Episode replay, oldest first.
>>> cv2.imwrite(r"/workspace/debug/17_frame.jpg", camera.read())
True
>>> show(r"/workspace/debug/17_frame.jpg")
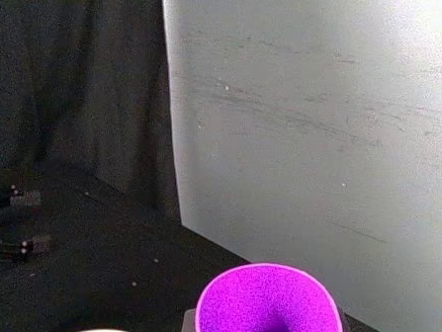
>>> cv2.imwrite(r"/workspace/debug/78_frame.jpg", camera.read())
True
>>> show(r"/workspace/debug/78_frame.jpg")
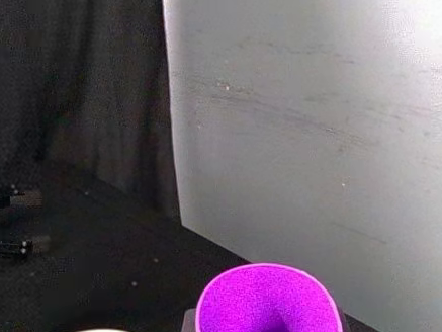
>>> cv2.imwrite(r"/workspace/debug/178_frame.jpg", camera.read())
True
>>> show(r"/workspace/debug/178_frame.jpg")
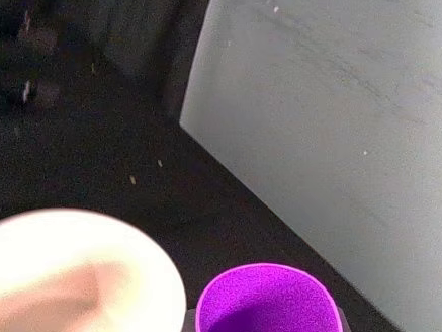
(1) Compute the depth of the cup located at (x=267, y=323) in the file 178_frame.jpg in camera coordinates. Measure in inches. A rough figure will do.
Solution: 6 inches
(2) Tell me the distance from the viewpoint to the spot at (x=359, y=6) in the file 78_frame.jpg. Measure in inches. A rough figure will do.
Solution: 27 inches
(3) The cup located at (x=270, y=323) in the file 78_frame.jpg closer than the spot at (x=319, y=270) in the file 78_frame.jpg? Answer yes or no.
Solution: yes
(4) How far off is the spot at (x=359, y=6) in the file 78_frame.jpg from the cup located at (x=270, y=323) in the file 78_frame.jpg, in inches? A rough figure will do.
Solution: 26 inches
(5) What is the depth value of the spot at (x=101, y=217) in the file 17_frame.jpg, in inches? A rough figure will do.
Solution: 28 inches
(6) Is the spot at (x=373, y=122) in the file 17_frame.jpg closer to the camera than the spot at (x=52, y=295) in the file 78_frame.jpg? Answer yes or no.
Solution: no
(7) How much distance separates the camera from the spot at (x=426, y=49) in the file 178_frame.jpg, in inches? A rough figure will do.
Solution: 25 inches
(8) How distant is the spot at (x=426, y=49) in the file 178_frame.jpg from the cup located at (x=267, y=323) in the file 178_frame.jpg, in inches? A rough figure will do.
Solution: 24 inches
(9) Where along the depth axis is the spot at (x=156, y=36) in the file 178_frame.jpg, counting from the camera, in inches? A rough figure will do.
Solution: 36 inches
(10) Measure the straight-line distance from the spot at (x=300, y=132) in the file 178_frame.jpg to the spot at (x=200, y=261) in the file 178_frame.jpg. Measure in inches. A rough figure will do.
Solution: 19 inches
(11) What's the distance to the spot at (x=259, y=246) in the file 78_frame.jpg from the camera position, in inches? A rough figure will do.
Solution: 39 inches
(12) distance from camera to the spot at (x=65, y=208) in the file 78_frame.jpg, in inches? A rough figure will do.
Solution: 29 inches
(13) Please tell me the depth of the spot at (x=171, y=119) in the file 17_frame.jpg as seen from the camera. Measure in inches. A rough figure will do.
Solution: 43 inches
